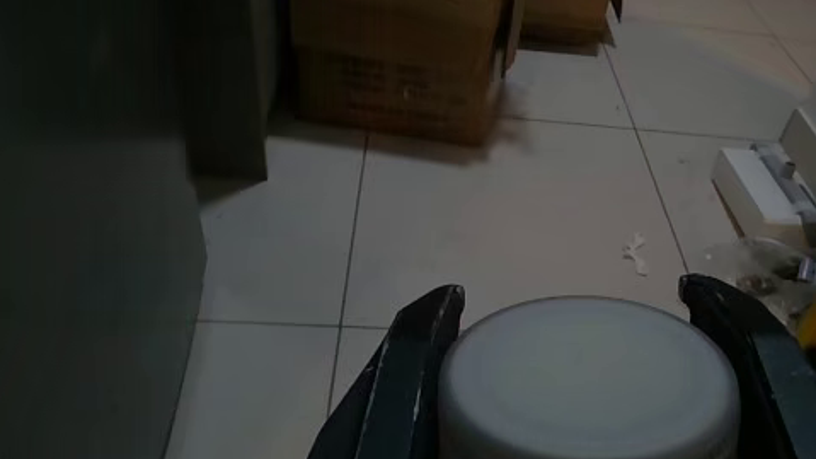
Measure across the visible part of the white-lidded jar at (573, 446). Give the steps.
Physical span ~ 3.1 cm
Endpoints: (442, 443), (735, 450)
Span in the image = sqrt((735 - 442)**2 + (450 - 443)**2) = 293 px
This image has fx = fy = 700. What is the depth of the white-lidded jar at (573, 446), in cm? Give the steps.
Distance = focal length * physical span / span in the image = 700 * 3.1 / 293 = 7.4 cm
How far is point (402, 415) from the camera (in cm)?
7.4
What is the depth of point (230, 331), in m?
0.90
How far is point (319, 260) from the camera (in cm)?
101.2
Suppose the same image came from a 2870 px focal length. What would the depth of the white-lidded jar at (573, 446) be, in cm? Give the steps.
Distance = focal length * physical span / span in the image = 2870 * 3.1 / 293 = 30.4 cm
